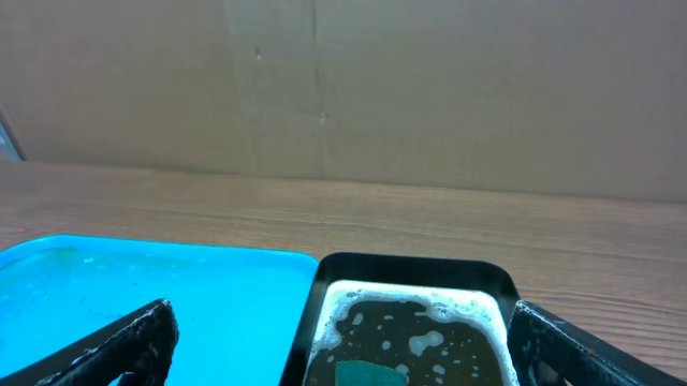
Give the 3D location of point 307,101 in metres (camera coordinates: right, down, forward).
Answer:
(-0.057, -0.156, 0.602)

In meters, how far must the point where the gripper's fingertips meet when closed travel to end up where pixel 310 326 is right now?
0.245

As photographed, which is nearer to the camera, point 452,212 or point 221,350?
point 221,350

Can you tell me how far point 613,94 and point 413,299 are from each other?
431mm

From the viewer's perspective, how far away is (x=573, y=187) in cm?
57.1

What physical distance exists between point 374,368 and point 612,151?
0.520 meters

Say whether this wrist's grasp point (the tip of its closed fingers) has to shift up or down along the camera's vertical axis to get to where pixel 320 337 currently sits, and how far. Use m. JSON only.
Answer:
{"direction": "down", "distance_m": 0.098}

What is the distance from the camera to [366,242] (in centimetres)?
46.6

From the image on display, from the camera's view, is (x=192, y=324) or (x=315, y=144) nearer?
(x=192, y=324)

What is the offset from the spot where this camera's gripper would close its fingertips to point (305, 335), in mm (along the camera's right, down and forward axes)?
(-31, 91, 210)

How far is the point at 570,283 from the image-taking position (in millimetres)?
382

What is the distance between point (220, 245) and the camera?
1.546ft

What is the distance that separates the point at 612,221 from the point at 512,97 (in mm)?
231

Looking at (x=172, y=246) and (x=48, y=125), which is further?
(x=48, y=125)

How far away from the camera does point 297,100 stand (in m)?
0.605

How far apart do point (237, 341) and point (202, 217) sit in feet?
0.904

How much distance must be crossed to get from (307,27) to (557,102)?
399mm

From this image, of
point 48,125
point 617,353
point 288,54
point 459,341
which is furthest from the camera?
point 48,125

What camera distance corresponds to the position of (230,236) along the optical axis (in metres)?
0.488

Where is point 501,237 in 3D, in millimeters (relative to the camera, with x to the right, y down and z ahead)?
(220, 63, 472)

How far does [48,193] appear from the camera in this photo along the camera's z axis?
638mm

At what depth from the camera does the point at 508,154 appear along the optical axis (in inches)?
22.44

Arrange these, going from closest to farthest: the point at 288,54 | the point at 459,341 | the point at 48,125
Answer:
the point at 459,341 → the point at 288,54 → the point at 48,125

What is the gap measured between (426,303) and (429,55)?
0.370m

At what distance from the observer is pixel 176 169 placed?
734 mm

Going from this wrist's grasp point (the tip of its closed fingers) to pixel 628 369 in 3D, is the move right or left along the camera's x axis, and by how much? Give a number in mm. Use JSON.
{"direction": "right", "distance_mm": 49}

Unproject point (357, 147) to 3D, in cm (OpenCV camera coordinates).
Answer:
(3.1, -7.9, 62.1)
